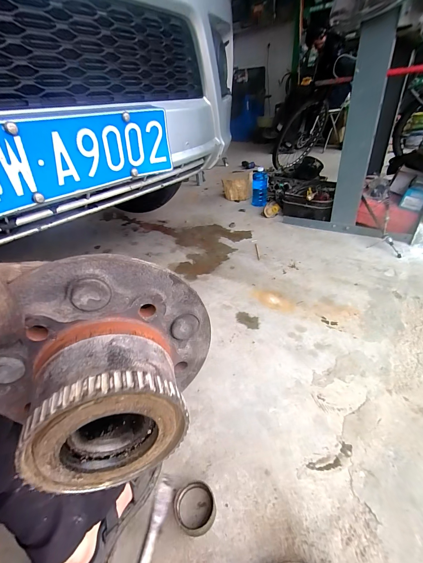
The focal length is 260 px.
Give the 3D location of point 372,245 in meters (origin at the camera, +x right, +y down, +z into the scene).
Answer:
(0.769, -0.173, 1.244)

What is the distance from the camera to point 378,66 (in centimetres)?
105.8

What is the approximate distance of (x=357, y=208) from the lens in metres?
1.343

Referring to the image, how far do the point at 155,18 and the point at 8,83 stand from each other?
0.372 metres

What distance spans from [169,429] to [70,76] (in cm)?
62.9

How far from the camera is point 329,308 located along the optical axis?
0.942 metres

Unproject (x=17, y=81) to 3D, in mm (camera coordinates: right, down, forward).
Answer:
(-324, -335, 435)

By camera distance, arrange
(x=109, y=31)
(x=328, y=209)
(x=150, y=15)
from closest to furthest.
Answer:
(x=109, y=31) → (x=150, y=15) → (x=328, y=209)

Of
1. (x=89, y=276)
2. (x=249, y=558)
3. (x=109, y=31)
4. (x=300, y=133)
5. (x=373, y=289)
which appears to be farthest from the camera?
(x=300, y=133)

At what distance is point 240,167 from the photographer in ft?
8.954

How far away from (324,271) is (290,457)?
2.521 feet

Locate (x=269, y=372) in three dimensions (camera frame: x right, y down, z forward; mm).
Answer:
(167, 263, 752)

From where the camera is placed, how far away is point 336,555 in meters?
0.449

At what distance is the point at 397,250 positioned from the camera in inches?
47.33

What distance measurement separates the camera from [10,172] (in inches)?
17.30

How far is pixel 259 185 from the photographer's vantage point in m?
1.718

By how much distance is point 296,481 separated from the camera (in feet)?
1.763

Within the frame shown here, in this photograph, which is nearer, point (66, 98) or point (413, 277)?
point (66, 98)

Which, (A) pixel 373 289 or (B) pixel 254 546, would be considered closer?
(B) pixel 254 546

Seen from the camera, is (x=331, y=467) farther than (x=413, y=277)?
No

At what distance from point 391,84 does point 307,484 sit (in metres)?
1.728

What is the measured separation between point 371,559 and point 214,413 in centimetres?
37.3

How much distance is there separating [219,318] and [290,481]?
0.512 meters
